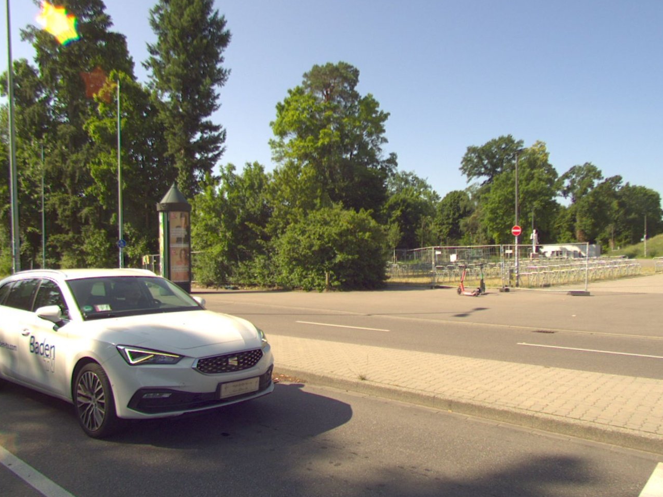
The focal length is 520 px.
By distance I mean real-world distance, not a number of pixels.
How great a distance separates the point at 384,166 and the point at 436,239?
43.1ft

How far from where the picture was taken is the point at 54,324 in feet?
15.6

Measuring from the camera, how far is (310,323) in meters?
13.7

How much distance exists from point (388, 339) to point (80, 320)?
6.81 meters

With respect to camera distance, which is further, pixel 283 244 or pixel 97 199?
pixel 97 199

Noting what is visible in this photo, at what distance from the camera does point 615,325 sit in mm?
13082

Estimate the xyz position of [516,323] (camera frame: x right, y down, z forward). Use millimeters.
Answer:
(4835, 1926, 13734)

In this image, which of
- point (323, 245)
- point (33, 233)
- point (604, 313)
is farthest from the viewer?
point (33, 233)

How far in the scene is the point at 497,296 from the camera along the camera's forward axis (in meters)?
21.0

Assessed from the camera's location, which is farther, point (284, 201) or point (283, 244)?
point (284, 201)

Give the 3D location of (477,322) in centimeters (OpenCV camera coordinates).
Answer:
(397, 196, 1423)

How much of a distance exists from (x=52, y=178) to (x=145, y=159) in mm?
12346

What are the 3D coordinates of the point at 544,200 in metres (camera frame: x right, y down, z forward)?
(30.07, -6.60, 74.61)

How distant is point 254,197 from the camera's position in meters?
28.6

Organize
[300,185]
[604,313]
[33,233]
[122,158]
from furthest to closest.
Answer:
[33,233]
[122,158]
[300,185]
[604,313]

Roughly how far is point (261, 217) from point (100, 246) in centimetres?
1916

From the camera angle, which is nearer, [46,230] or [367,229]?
[367,229]

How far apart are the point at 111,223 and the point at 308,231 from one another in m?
22.5

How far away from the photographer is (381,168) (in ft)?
178

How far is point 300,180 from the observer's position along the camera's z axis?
27.4 meters

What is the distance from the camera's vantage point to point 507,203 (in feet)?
249

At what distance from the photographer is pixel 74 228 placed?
44.4 meters

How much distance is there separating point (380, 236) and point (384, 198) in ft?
93.5
